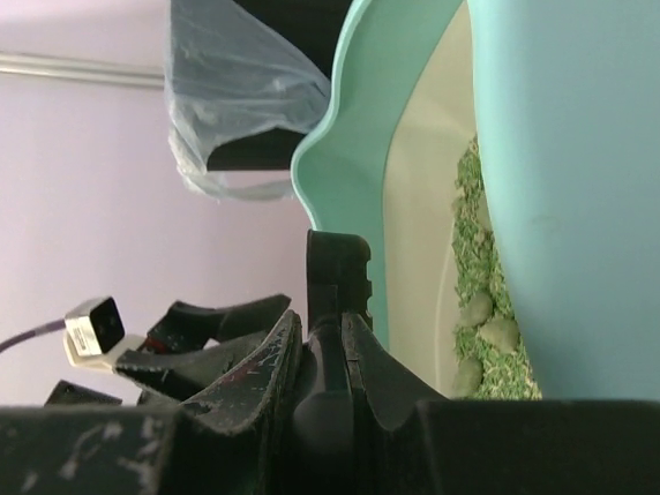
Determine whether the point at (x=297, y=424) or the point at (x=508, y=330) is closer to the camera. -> The point at (x=297, y=424).
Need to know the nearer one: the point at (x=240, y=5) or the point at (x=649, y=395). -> The point at (x=649, y=395).
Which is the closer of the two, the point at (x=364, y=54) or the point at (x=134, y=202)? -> The point at (x=364, y=54).
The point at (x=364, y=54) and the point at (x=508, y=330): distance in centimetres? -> 22.2 centimetres.
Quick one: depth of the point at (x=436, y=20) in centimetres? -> 28.4 centimetres.
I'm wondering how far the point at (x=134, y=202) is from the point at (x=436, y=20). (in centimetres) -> 69.7 centimetres.
